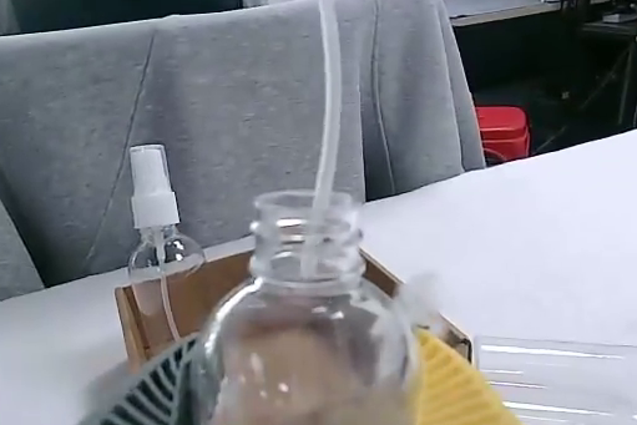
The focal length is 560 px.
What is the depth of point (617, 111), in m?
1.858
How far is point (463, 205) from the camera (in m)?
0.525
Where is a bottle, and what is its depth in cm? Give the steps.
Location: (303, 359)
Edges: (192, 360), (415, 360)
Apparent span = 415 − 192 = 223 px
Real span ≈ 4.2 cm
Depth = focal length × real span ÷ apparent span = 560 × 4.2 ÷ 223 = 10.5 cm
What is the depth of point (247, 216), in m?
0.504
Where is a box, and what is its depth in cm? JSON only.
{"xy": [221, 266], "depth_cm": 38.1}
